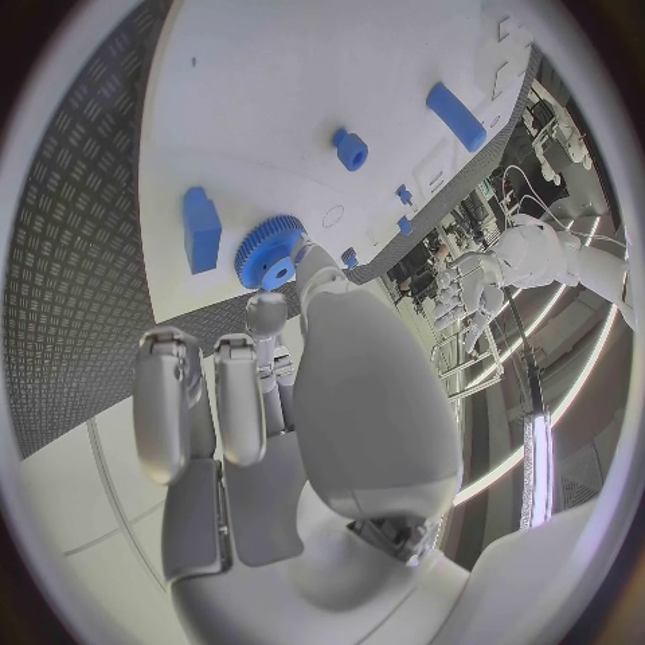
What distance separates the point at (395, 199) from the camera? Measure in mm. About 185 millimetres
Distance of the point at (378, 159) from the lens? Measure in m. About 0.108 metres
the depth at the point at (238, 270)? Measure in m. About 0.111 metres
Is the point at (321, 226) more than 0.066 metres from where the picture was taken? Yes
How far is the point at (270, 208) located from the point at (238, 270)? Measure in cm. About 3.8 centimetres
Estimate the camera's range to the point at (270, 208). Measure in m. About 0.095 metres
